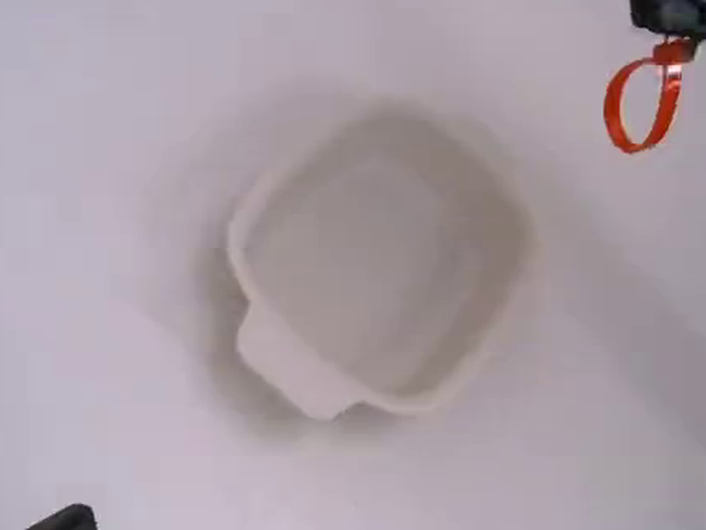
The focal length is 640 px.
> Tell me the width of the bowl near (380, 258) in the real world.
Around 14.4 centimetres
